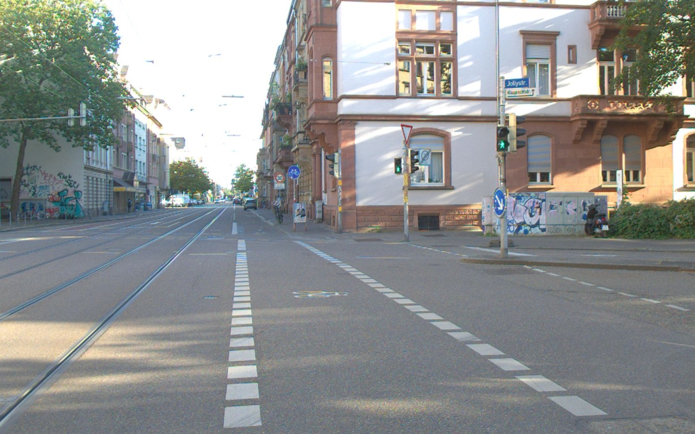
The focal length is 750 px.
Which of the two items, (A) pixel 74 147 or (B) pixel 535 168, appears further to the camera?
(A) pixel 74 147

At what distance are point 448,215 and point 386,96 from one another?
568 centimetres

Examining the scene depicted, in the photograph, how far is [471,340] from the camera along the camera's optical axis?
7.97 meters

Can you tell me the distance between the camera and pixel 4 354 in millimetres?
7703

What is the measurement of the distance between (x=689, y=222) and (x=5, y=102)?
186 feet

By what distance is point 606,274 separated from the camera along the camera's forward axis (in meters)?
14.4

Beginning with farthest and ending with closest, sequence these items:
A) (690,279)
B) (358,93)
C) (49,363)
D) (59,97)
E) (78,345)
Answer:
(59,97)
(358,93)
(690,279)
(78,345)
(49,363)

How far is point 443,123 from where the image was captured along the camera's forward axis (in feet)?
108

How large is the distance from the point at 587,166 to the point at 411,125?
8.38 meters

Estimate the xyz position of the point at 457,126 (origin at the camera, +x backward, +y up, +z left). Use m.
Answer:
(-33.10, 3.85, -4.91)

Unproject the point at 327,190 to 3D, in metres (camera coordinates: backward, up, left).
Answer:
(-42.33, 1.44, 1.13)

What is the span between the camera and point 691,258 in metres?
18.5

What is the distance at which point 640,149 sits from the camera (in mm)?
34402

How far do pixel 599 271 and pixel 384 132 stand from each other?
61.3 ft

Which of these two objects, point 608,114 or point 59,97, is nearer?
point 608,114

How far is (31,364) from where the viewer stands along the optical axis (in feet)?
23.8

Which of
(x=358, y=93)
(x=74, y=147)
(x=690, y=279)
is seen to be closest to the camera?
(x=690, y=279)

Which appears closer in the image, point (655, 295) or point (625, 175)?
point (655, 295)

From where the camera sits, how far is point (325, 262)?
17629mm

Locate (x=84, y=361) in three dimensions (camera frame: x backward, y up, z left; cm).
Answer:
(-726, -131, 249)

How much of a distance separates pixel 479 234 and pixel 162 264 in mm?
14534

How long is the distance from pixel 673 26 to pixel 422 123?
10.9 meters

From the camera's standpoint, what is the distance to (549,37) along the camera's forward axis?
110ft
